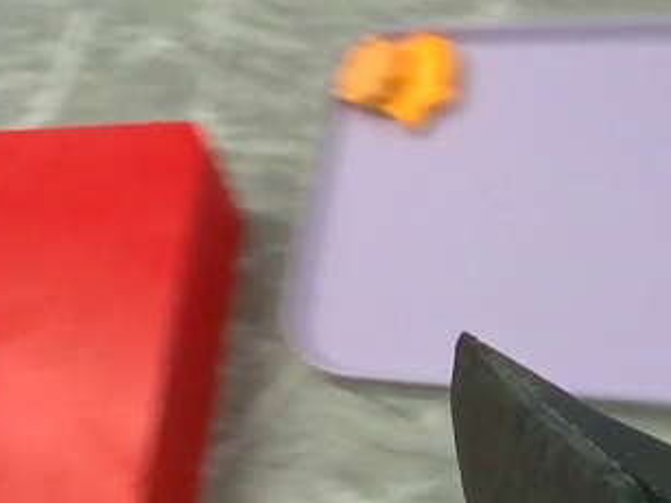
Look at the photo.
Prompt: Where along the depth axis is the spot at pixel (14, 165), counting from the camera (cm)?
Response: 41.7 centimetres

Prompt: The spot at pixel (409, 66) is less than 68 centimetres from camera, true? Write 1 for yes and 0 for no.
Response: 1

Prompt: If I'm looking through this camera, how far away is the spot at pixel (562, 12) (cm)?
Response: 51.1 centimetres

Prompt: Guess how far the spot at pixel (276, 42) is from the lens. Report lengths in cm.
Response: 53.6 centimetres

